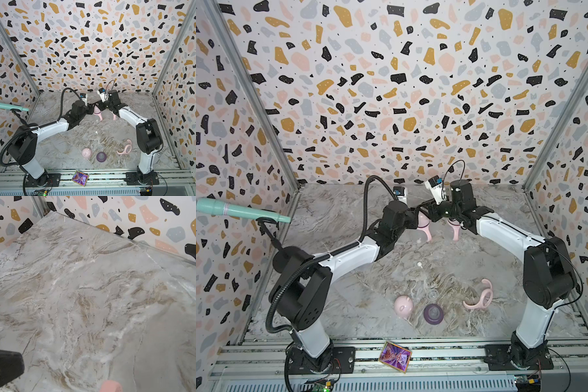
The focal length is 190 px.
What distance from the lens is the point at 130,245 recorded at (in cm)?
45.5

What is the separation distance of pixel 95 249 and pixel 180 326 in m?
0.26

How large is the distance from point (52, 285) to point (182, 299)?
270mm

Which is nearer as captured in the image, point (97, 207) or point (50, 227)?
point (97, 207)

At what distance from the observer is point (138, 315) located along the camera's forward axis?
33.9cm

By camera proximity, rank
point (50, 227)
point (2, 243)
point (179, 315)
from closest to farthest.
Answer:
point (179, 315), point (50, 227), point (2, 243)

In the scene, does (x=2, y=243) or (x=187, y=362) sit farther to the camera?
(x=2, y=243)

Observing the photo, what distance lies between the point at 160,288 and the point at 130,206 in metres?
0.19

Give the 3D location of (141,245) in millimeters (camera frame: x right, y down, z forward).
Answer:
(97, -102, 450)

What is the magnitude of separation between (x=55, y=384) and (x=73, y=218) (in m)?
0.49

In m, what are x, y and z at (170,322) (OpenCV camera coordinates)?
(0.118, 0.045, 0.319)

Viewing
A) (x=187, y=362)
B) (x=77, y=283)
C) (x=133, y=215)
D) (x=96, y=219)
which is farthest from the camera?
(x=96, y=219)

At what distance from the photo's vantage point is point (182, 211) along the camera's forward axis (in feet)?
1.21

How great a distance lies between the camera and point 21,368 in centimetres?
11.8

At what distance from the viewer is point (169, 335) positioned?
30.5 cm

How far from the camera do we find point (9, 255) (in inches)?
21.61

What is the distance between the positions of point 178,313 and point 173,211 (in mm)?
182

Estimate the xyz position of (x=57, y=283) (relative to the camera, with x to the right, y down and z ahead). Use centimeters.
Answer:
(-9.5, -2.0, 43.2)

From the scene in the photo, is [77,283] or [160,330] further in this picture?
[77,283]

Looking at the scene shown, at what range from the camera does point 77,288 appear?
410mm

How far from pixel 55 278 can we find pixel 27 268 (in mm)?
99

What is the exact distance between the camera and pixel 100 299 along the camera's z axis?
14.85 inches

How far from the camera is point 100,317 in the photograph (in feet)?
1.15
